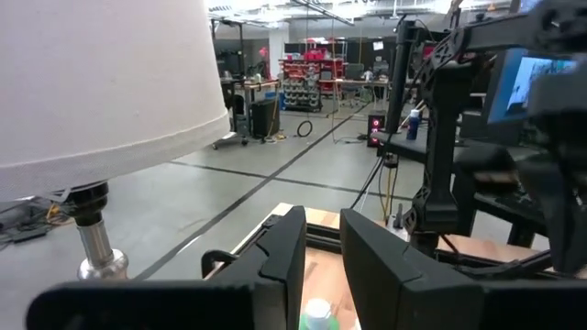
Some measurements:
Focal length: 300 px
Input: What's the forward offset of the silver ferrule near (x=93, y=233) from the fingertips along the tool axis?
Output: 12.1 cm
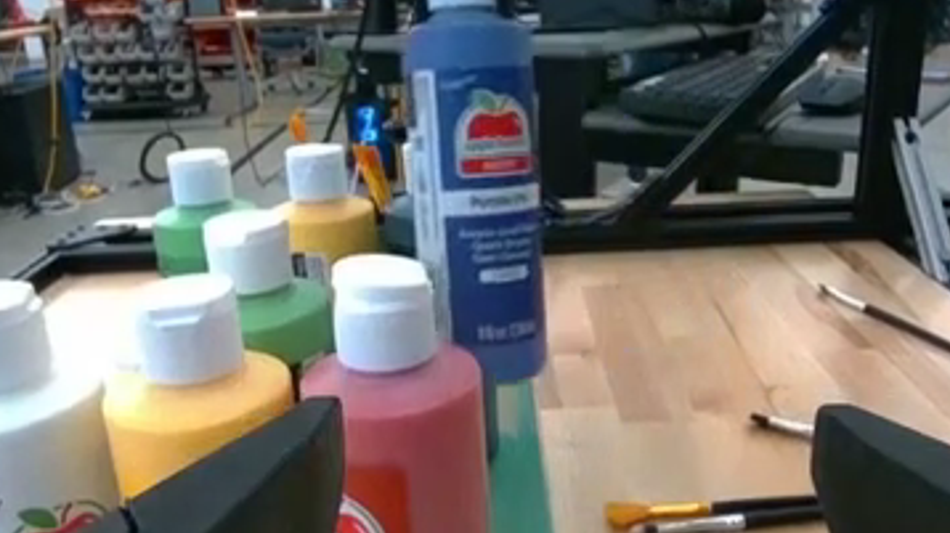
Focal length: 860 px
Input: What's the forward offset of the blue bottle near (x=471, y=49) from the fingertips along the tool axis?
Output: 20.5 cm
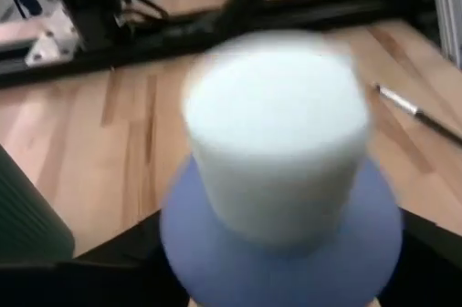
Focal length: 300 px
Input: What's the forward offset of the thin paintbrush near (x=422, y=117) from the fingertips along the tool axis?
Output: 15.3 cm
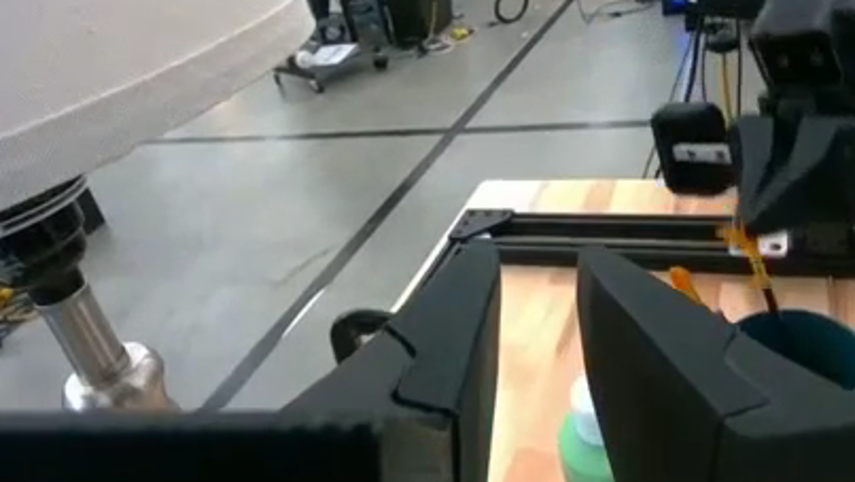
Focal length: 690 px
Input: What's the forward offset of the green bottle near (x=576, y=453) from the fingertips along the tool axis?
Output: 16.5 cm
